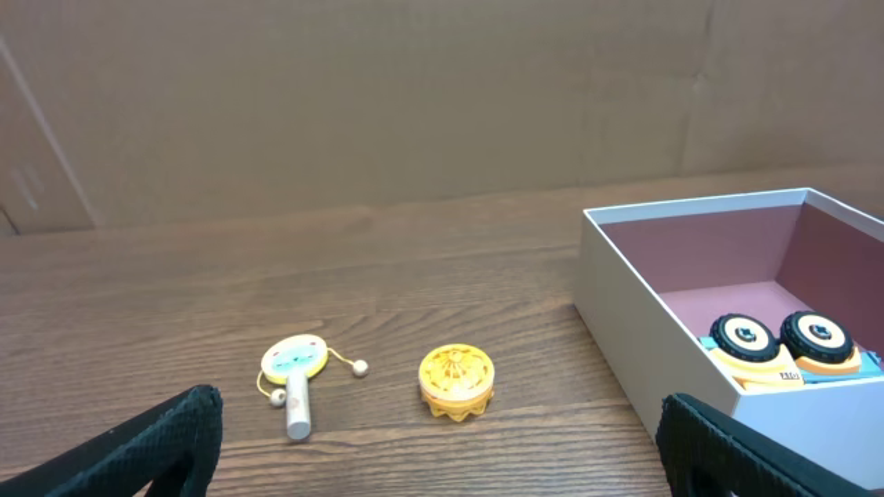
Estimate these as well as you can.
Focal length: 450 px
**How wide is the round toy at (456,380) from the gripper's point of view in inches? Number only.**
1.9

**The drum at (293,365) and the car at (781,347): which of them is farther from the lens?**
drum

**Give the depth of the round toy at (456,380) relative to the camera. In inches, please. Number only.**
11.8

